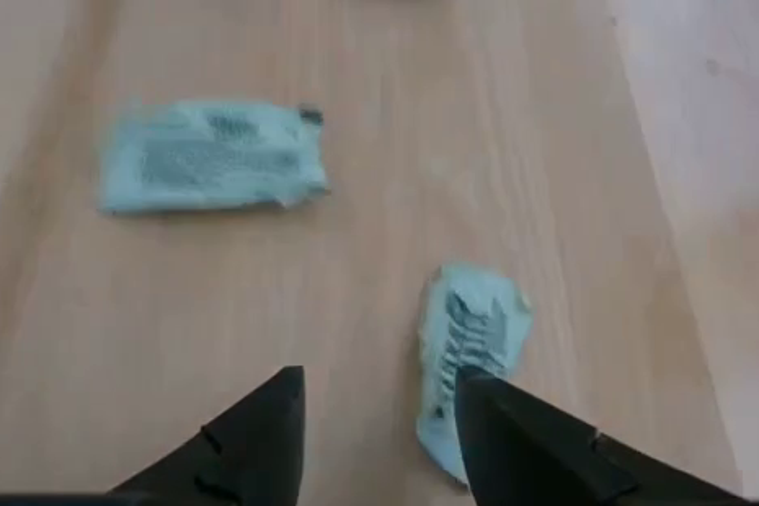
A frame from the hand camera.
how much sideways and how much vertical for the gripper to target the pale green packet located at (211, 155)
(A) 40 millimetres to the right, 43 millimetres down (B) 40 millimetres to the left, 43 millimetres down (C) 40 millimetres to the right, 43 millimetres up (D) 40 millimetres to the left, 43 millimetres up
D
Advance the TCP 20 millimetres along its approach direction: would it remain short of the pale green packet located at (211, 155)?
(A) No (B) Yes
B
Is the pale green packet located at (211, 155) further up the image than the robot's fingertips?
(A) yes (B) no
A
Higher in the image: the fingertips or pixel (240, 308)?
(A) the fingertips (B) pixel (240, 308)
B
